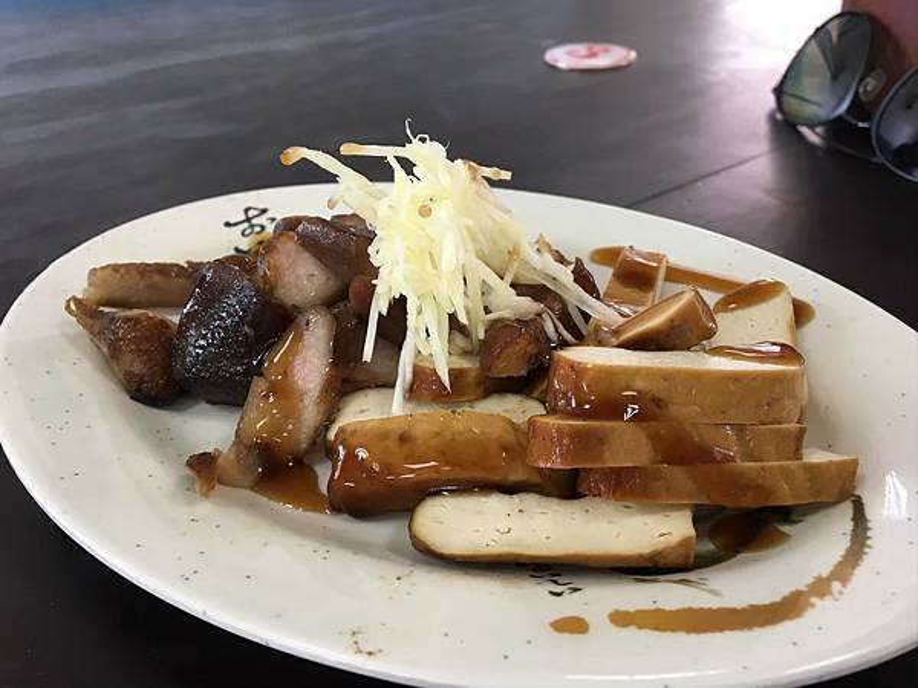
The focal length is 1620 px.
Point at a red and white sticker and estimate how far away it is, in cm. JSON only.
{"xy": [589, 55], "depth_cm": 88.5}
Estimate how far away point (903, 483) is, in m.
0.48
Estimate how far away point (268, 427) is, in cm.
50.9
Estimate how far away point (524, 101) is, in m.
0.81
